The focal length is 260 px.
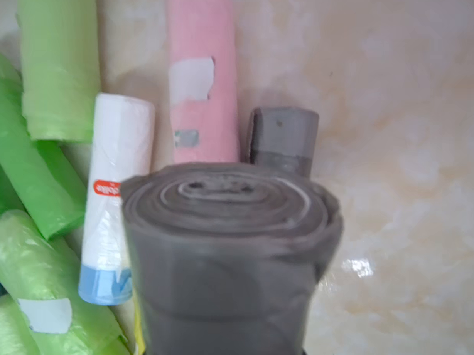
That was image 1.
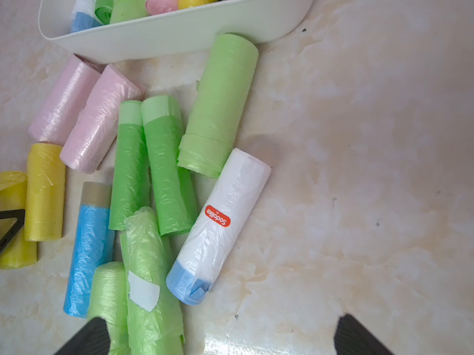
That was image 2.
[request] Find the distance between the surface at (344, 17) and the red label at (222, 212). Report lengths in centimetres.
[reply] 22.1 cm
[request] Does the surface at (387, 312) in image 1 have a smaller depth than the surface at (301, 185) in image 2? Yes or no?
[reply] yes
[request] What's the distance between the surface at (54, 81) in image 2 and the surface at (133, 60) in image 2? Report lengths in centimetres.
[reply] 18.0 cm
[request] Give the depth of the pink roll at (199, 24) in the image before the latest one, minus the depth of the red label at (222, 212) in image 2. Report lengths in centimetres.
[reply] -8.2 cm
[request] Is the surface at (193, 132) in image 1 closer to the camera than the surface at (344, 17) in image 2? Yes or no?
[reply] yes
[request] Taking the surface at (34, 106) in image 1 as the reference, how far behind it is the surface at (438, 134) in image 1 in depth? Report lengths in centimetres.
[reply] 2.8 cm
